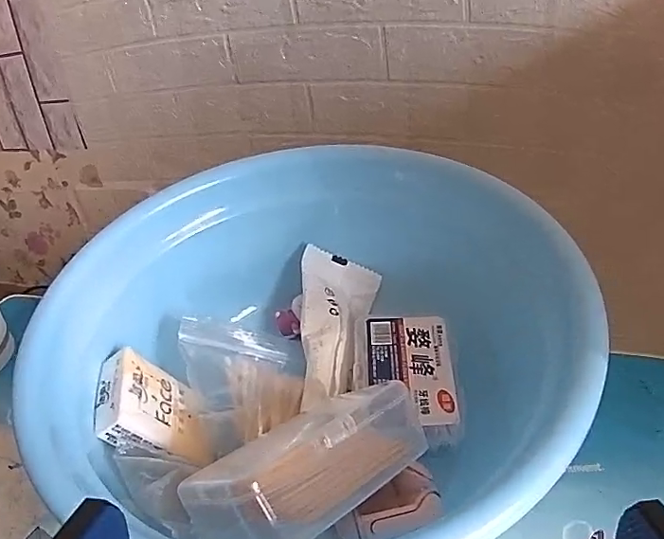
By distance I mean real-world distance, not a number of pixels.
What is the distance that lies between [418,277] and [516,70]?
389 mm

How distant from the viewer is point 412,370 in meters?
0.29

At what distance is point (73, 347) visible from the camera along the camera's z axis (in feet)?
0.85

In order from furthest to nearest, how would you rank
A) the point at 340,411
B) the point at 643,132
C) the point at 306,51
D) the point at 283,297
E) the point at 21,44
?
the point at 21,44, the point at 306,51, the point at 643,132, the point at 283,297, the point at 340,411

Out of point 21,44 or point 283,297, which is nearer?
point 283,297

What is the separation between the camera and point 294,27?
650mm

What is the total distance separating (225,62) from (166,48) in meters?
0.09

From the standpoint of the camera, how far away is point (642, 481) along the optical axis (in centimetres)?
24.7

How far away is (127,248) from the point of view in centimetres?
30.0

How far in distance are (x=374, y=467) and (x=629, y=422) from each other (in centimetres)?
15.7

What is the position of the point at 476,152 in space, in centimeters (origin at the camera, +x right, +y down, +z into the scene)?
(17.6, -14.6, 69.0)

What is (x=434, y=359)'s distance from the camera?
29.1cm

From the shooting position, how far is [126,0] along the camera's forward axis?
67.7 cm

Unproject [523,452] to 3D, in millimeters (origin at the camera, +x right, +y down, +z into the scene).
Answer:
(64, 61, 180)

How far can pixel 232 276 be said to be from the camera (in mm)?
345

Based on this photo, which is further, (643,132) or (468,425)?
(643,132)

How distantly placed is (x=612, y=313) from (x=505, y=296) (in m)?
0.60

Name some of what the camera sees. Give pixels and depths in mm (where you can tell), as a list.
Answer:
- clear toothpick box (305,474)
- light-blue basin (547,289): 245 mm
- flat red-and-white box (419,369)
- white sachet (333,313): 320 mm
